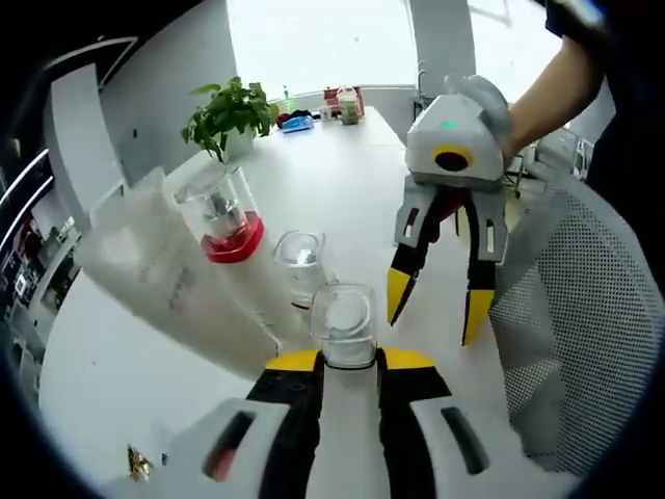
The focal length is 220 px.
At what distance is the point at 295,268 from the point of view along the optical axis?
0.376 feet

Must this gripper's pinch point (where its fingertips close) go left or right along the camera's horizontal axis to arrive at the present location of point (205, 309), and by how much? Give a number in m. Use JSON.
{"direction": "left", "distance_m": 0.062}

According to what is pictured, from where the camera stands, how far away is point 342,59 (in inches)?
60.53

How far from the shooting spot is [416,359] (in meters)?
0.087

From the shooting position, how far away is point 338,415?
0.147 m

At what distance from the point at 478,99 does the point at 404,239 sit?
13.0 cm

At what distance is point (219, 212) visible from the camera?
0.363 feet

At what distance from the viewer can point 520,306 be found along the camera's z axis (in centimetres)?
17.4

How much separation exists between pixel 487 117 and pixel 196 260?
7.72 inches

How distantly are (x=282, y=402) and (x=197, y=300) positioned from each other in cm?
6.2

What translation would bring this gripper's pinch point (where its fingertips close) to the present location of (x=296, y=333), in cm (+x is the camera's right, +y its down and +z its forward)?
(-3.6, 3.0, 7.2)

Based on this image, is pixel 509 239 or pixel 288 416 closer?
pixel 288 416

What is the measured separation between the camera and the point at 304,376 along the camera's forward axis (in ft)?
0.251

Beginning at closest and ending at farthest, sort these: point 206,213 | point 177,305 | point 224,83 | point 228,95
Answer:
point 177,305 → point 206,213 → point 228,95 → point 224,83

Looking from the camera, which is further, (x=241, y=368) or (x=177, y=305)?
(x=241, y=368)

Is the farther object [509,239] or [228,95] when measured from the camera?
[228,95]

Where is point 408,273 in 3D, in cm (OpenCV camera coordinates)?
(6.0, 2.1, 17.4)

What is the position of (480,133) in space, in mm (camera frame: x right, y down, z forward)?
(88, -71, 100)

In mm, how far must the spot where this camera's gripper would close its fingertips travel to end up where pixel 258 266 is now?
62

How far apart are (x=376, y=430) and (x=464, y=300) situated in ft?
0.533

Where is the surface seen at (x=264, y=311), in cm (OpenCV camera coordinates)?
(-5.5, 4.7, 15.5)

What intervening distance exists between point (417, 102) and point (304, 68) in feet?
3.747

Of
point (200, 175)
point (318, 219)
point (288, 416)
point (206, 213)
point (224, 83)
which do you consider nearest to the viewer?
point (288, 416)

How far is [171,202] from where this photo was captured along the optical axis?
8.2 centimetres

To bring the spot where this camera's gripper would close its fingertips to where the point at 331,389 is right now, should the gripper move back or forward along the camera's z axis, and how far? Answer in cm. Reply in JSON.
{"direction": "forward", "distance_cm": 4.1}

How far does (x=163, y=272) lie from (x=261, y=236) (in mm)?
71

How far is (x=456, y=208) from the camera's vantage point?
0.190 m
